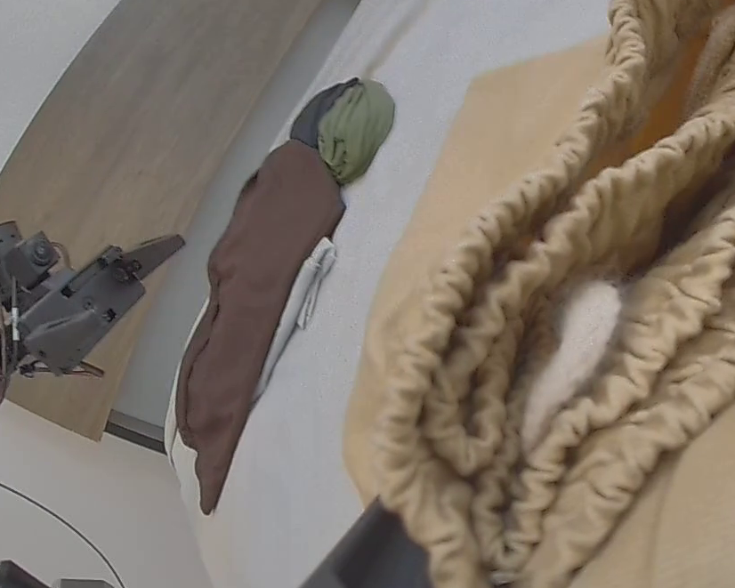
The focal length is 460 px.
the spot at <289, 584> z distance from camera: 11.8 in
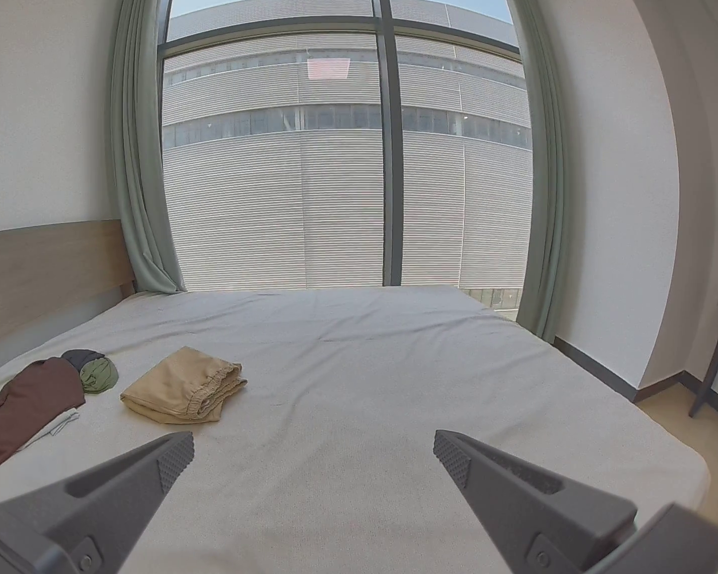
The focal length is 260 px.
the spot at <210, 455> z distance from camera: 13.4 in
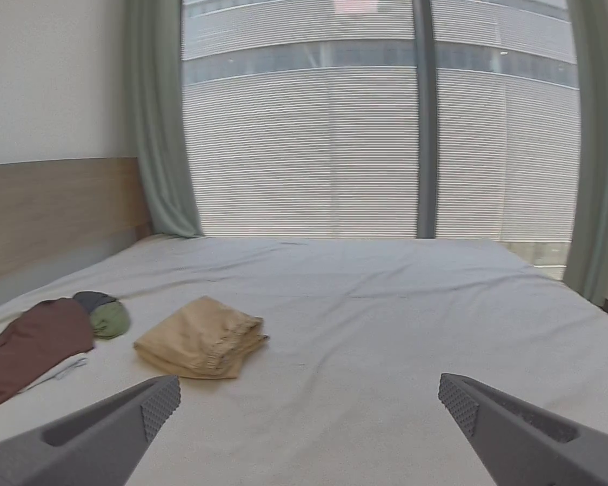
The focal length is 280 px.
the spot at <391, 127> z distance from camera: 55.8 in
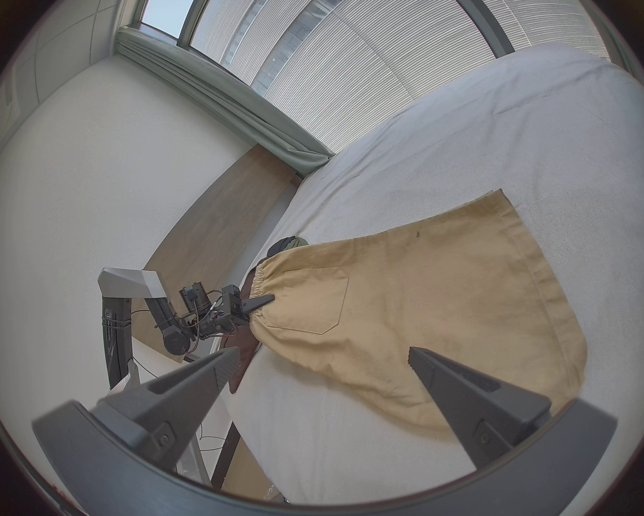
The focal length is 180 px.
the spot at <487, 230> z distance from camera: 6.9 in
